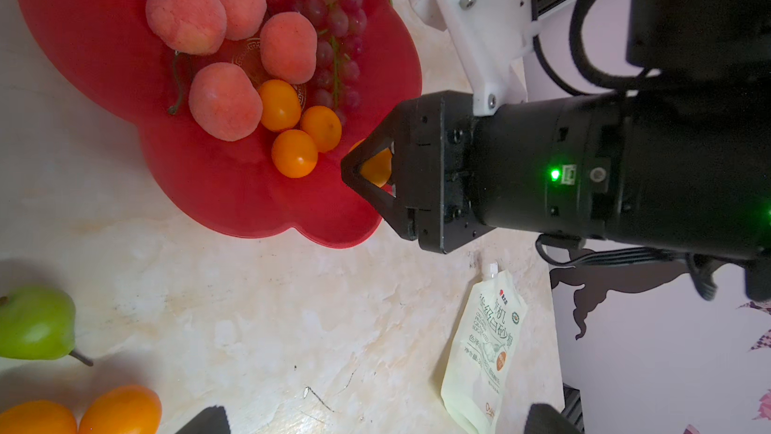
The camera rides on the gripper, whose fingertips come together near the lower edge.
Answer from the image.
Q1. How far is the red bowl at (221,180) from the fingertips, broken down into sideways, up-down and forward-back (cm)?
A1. 9.1 centimeters left, 3.5 centimeters up and 12.9 centimeters forward in the gripper frame.

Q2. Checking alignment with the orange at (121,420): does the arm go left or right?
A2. The orange at (121,420)? left.

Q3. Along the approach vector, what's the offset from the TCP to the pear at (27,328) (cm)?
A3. Roughly 4.4 centimeters ahead of the tips.

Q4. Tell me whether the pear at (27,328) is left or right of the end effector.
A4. Looks like left.

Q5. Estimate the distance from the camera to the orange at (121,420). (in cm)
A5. I'd say 15.0 centimeters.

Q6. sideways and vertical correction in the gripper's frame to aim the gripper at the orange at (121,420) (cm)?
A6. The alignment correction needed for the orange at (121,420) in the gripper's own frame is 12.0 centimeters left and 4.9 centimeters down.

